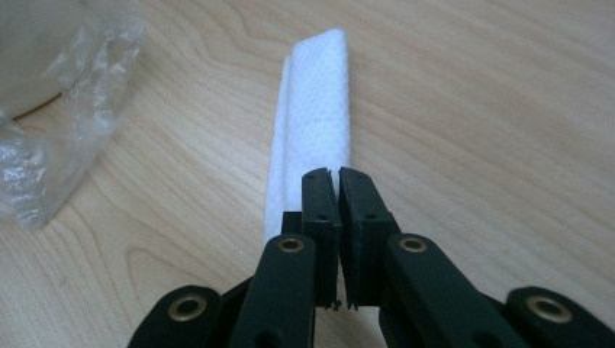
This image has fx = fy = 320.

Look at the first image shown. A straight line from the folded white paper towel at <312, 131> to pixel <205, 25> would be 11.5 centimetres long.
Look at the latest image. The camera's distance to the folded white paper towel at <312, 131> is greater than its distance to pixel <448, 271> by 5.7 centimetres.
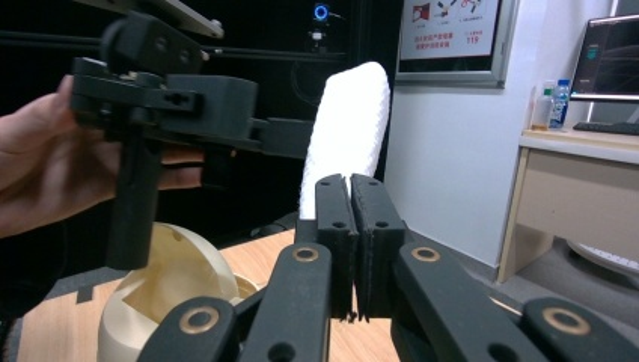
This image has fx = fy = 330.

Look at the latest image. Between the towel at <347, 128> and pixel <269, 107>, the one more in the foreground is the towel at <347, 128>.
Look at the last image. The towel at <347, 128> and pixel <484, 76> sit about 156.5 centimetres from each other.
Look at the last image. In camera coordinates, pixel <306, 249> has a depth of 7.1 centimetres.
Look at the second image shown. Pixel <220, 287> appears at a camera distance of 23.9 centimetres.
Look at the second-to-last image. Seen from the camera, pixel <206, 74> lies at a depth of 16.7 centimetres.
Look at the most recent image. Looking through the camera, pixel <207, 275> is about 24.6 centimetres away.
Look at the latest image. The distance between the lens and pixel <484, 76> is 145.2 centimetres.
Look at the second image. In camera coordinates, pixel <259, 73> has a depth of 149.9 centimetres.
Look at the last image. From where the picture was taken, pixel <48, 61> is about 100.3 centimetres away.
